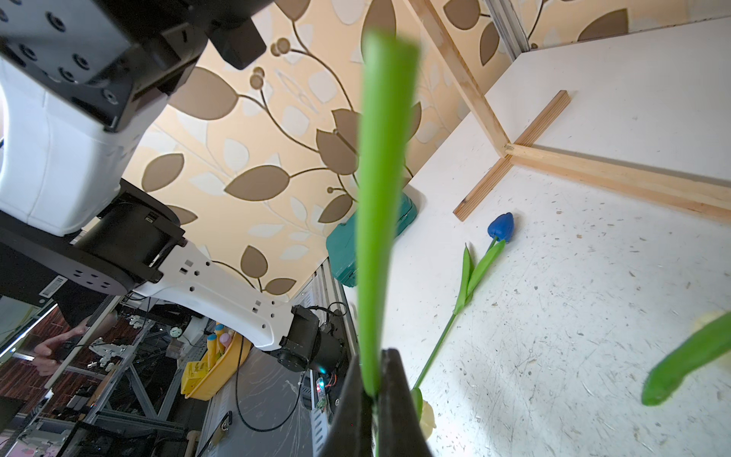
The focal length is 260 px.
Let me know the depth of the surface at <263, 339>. 0.412 m
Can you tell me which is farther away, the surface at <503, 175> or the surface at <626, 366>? the surface at <503, 175>
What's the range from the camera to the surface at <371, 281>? 0.054 m
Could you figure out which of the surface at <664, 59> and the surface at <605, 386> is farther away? the surface at <664, 59>
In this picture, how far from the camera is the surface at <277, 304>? 0.448 m
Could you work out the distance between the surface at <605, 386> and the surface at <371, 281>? 0.313 m
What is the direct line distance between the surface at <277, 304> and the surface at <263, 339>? 0.056 m
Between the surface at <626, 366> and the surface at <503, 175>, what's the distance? 0.303 m
